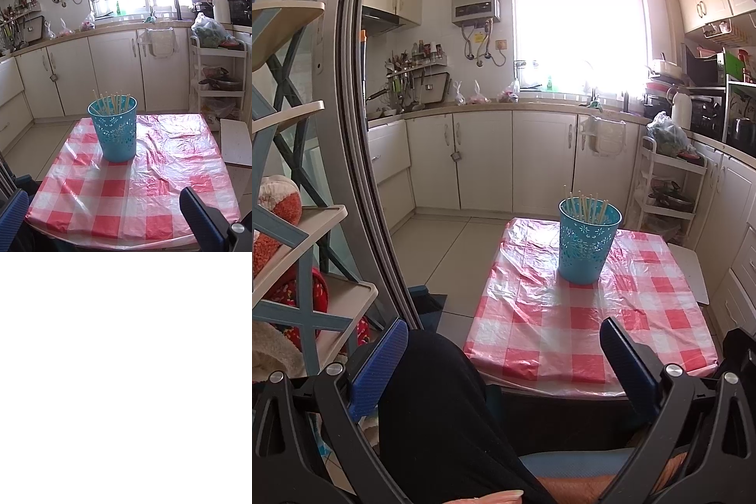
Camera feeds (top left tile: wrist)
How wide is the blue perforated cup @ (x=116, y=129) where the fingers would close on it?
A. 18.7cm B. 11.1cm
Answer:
B.
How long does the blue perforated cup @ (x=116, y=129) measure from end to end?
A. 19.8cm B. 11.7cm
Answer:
A.
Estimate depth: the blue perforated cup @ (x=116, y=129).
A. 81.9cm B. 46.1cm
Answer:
B.
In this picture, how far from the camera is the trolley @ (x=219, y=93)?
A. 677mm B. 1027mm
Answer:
B.
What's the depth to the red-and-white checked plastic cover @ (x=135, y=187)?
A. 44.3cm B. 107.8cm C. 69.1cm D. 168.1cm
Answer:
A.
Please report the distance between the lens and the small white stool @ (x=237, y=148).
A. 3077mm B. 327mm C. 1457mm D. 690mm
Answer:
D.
